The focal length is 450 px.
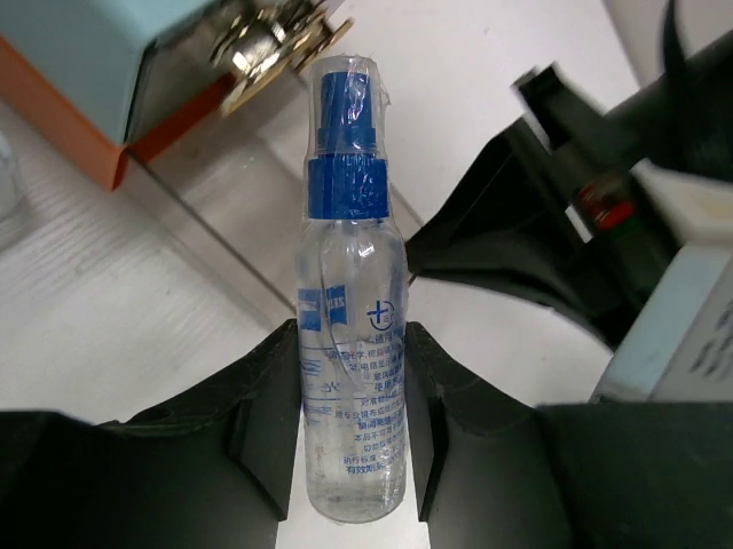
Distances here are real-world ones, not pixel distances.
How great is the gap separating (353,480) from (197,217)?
0.162 meters

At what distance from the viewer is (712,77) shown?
123 millimetres

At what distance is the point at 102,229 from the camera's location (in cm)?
20.9

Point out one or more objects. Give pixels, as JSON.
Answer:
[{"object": "clear spray bottle", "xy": [346, 206]}]

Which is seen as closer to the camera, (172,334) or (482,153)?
(482,153)

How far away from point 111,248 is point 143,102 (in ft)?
0.378

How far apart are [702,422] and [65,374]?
0.769 ft

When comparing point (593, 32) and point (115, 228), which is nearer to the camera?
point (115, 228)

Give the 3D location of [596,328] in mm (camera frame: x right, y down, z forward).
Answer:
(71, 15, 140)

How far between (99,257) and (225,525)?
0.584 feet

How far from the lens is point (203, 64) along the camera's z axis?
0.441ft

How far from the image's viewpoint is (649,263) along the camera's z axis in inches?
4.17

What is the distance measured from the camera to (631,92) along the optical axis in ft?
1.518

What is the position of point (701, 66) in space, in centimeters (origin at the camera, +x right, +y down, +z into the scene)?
(9.5, -6.1, 12.7)

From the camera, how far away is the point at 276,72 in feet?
0.455

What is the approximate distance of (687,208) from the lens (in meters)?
0.085

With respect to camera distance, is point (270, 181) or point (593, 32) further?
point (593, 32)

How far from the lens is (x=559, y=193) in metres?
0.134
